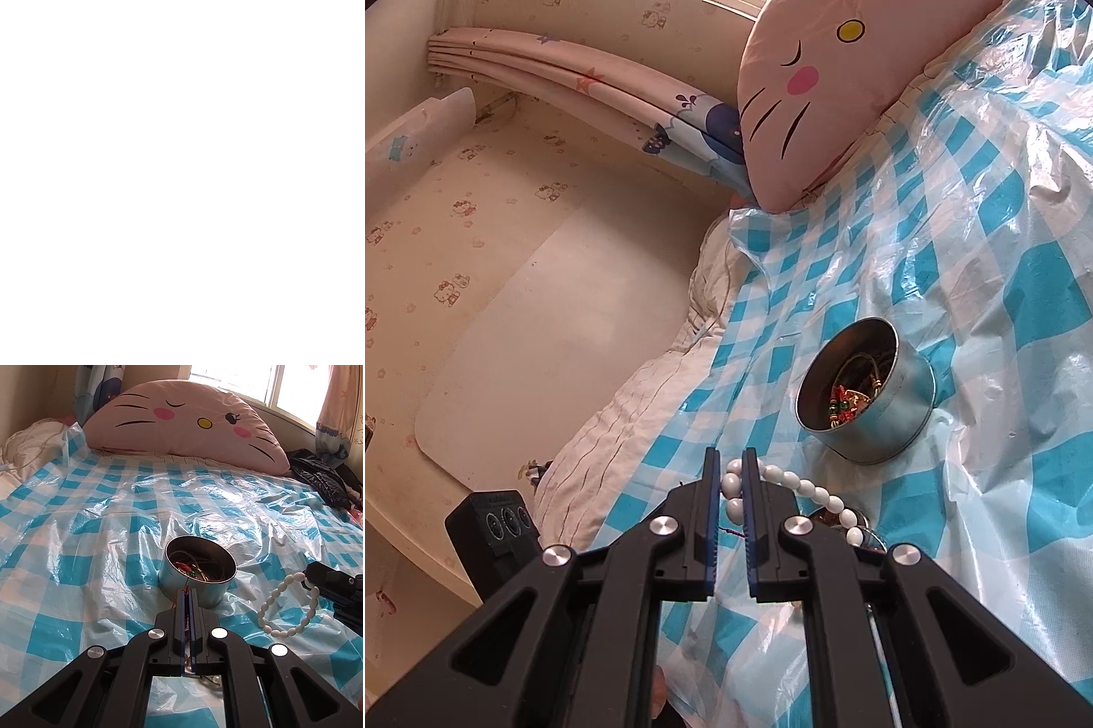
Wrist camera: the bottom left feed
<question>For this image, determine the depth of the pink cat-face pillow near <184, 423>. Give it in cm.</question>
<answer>It's 77.3 cm away.</answer>
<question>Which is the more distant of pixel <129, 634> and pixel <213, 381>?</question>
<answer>pixel <213, 381></answer>
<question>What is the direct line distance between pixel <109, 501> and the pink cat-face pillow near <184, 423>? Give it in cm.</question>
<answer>Somewhere around 61.0 cm.</answer>
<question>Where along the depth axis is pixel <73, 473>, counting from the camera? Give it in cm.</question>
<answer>Looks like 52.8 cm.</answer>
